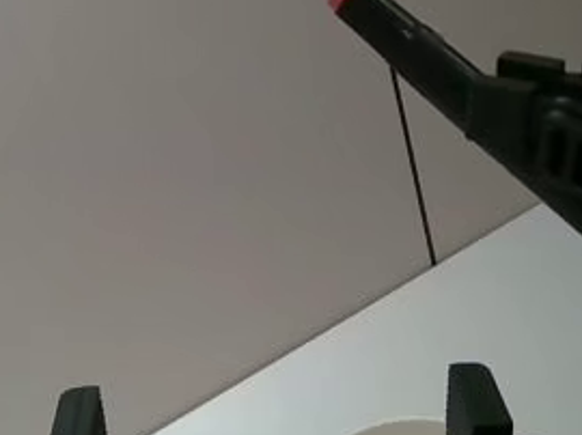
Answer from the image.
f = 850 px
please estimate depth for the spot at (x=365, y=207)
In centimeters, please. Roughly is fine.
61 centimeters
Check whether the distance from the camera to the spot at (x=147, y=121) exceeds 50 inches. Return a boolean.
false
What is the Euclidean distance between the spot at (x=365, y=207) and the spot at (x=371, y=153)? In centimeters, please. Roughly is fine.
4 centimeters
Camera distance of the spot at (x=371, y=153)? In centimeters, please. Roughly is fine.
60 centimeters
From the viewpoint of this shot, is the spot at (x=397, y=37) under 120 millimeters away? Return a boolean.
false
